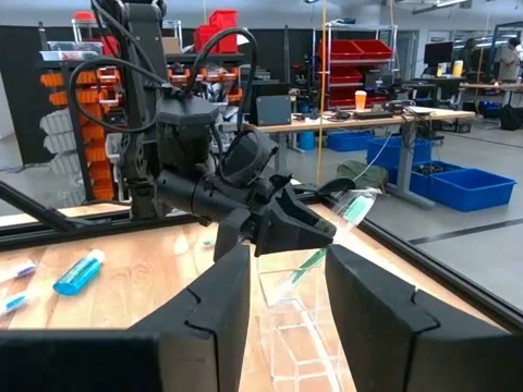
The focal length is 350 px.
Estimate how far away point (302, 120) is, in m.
2.46
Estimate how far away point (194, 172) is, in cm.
38.1
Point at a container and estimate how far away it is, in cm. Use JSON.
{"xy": [467, 190], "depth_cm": 267.3}
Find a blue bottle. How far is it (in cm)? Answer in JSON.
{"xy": [81, 273], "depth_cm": 49.5}
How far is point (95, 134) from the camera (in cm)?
243.1
